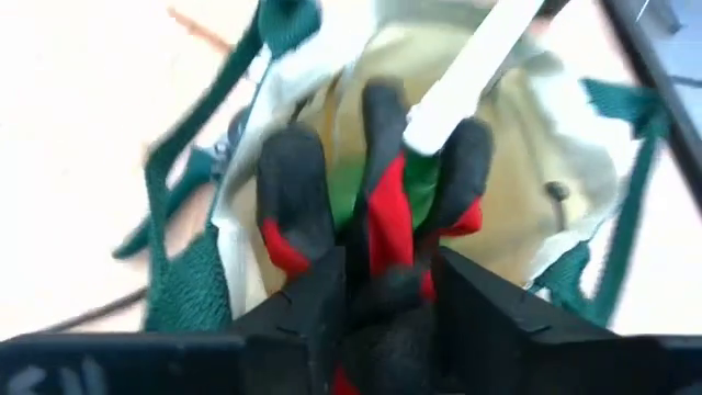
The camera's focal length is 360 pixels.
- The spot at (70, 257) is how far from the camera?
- Depth: 8.6 inches.
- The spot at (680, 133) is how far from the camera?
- Depth: 14.4 inches.
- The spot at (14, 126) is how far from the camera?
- Depth: 9.9 inches.
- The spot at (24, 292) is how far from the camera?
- Depth: 8.0 inches.
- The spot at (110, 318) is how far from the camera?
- Depth: 8.1 inches.
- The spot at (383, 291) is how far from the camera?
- Depth: 3.8 inches.
